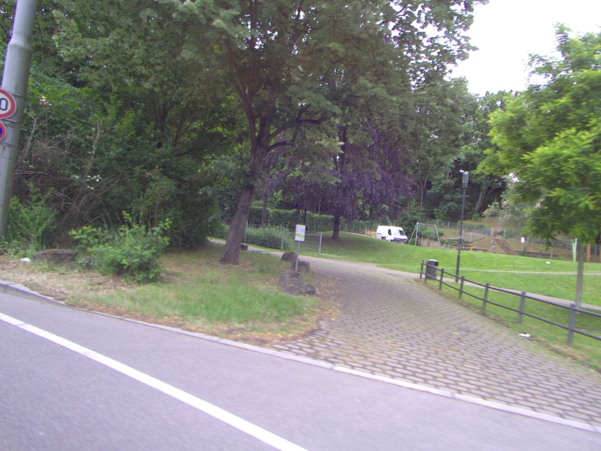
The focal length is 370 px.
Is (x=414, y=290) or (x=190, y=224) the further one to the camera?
(x=190, y=224)

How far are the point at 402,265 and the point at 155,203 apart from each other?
50.6 feet

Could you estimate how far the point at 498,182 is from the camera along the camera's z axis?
52053mm

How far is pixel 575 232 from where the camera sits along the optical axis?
8497 mm

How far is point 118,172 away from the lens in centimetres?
1131

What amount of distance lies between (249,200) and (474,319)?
707cm

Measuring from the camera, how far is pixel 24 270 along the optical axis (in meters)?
7.04

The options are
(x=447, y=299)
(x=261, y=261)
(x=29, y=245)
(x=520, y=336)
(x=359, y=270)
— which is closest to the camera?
(x=520, y=336)

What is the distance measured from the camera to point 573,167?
25.6 feet

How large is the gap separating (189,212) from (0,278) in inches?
298

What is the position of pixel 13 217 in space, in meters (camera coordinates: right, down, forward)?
(-6.35, -0.15, 8.57)

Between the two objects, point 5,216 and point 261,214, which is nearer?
point 5,216

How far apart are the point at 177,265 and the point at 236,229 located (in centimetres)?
204

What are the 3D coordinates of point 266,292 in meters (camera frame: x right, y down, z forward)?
(-0.67, 1.29, 7.40)

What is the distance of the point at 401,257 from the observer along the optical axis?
82.8 feet

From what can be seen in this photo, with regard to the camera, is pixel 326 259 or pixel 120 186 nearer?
pixel 120 186

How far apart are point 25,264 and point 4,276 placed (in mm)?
1262

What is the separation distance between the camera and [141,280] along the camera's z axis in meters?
6.99

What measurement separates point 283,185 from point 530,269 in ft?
58.3

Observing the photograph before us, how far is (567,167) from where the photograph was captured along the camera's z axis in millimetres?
7765

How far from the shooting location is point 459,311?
8854 millimetres

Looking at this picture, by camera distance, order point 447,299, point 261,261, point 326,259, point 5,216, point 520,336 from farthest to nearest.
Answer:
point 326,259
point 261,261
point 447,299
point 5,216
point 520,336

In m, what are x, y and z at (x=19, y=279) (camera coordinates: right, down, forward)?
(-4.47, 0.83, 6.14)
